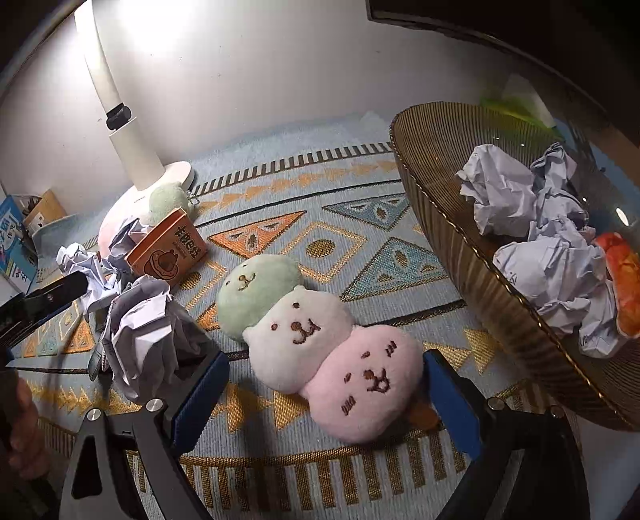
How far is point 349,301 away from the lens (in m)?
0.139

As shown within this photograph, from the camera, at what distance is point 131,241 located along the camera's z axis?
0.475 feet

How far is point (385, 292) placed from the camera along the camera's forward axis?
139 mm

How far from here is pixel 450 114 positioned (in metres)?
0.141

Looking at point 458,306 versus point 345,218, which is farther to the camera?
point 345,218

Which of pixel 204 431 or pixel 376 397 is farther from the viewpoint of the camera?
pixel 204 431

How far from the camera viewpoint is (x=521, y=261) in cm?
8.6

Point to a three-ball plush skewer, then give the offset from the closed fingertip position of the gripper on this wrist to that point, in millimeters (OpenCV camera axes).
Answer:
[312,336], offset (-5, -15, -31)

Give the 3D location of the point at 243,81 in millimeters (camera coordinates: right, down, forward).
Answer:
(-106, -269, 232)

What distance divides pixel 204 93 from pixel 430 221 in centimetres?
34.6

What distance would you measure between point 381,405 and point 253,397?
67 mm

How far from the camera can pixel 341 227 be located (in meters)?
0.174

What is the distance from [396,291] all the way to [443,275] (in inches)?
1.35

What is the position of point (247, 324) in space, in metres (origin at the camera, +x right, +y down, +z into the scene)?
(-0.036, 0.020, 0.114)

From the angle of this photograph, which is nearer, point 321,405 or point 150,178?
point 321,405

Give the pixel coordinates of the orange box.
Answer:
[168,248]

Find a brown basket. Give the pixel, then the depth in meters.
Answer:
[459, 248], 0.061 meters

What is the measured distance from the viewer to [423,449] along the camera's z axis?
0.087 meters

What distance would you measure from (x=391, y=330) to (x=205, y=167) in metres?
0.310

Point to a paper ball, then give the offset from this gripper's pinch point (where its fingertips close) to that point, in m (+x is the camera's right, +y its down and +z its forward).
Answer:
(144, 336), offset (-0.081, -0.013, -0.042)

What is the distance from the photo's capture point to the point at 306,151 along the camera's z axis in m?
0.254
